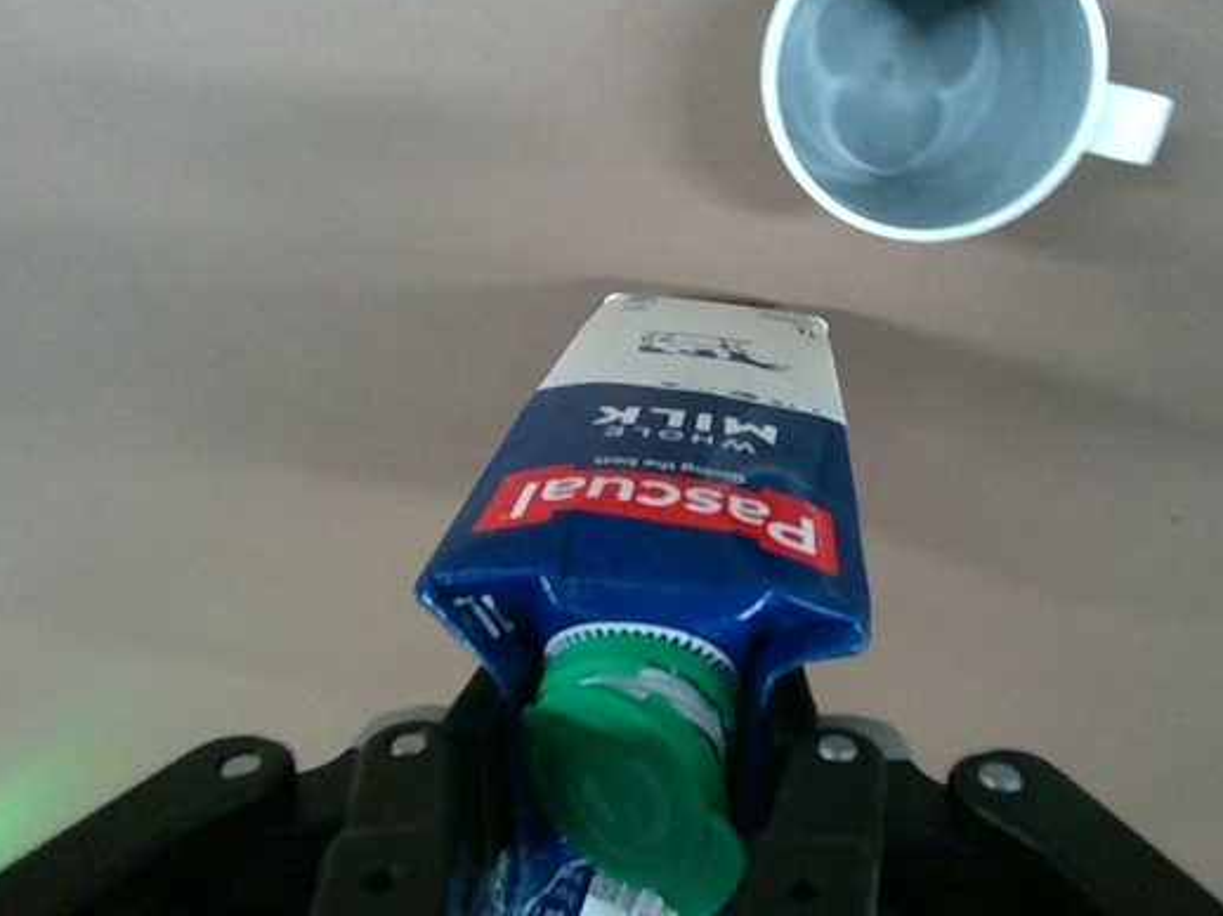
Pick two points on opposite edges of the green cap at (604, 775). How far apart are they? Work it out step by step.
Real size: about 3.0 cm
Endpoints: (528, 782), (724, 766)
Apparent size = sqrt((724 - 528)^2 + (782 - 766)^2) = 197 px
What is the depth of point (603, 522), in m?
0.152
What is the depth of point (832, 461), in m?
0.185
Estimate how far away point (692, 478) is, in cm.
16.7
